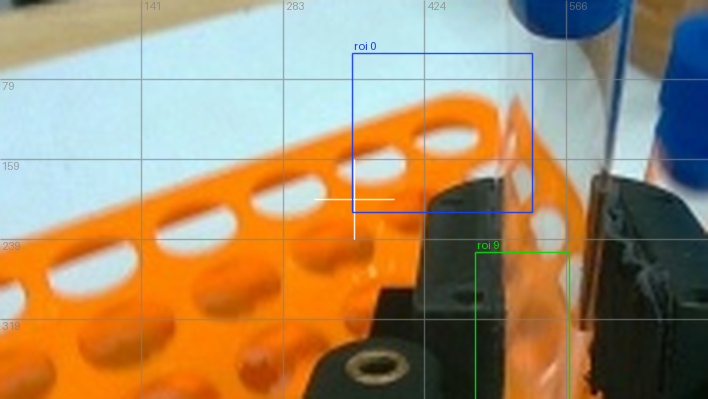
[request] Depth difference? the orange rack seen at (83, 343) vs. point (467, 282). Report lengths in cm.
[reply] My estimate is 7.7 cm.
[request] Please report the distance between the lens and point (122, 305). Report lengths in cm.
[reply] Close to 16.3 cm.
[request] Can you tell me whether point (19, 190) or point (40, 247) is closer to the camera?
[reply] Looks like point (40, 247).
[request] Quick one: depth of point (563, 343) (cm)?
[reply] Point (563, 343) sits about 8.5 cm away.
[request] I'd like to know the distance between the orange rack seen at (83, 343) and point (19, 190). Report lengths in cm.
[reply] Just about 13.4 cm.
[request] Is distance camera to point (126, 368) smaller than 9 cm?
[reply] nope
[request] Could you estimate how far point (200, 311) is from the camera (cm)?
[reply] Approximately 16.1 cm.
